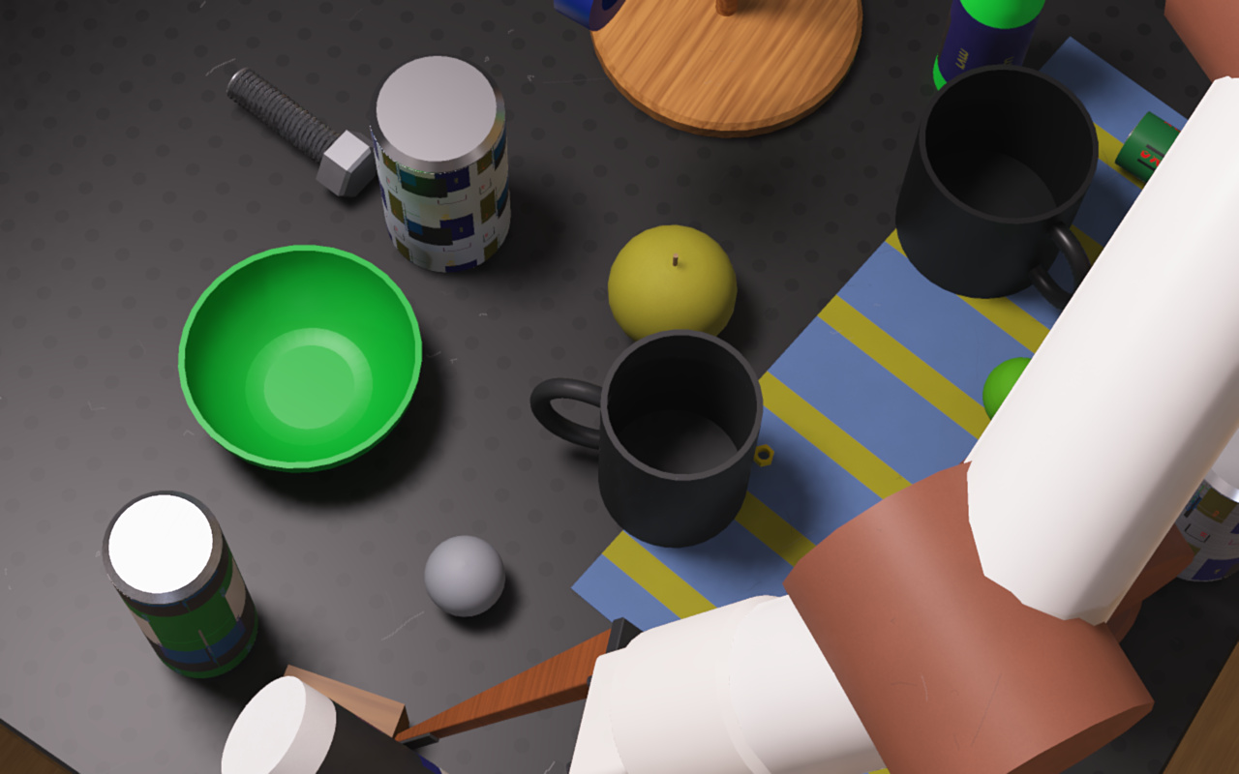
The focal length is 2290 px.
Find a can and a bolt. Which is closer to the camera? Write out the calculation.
Can: pixel (441, 161), depth: about 109.7 cm
Bolt: pixel (308, 134), depth: about 121.3 cm
Comparison: 109.7 < 121.3
Closer to the camera: can
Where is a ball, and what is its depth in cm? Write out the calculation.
Pixel: (465, 576)
Edge pixels: (436, 547), (493, 604)
Size in the image = sqrt((493 - 436)^2 + (604 - 547)^2) = 81 px
Physical size: about 3.9 cm
Depth = focal length * physical size / size in the image = 2290 * 3.9 / 81 = 110.3 cm
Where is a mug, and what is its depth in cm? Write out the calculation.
Pixel: (1001, 170)
Edge pixels: (984, 298), (1018, 66)
Size in the image = sqrt((1018 - 984)^2 + (298 - 66)^2) = 234 px
Physical size: about 12.3 cm
Depth = focal length * physical size / size in the image = 2290 * 12.3 / 234 = 120.4 cm
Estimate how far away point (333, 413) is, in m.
1.173
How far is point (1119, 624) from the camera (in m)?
1.106
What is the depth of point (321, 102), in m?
1.246
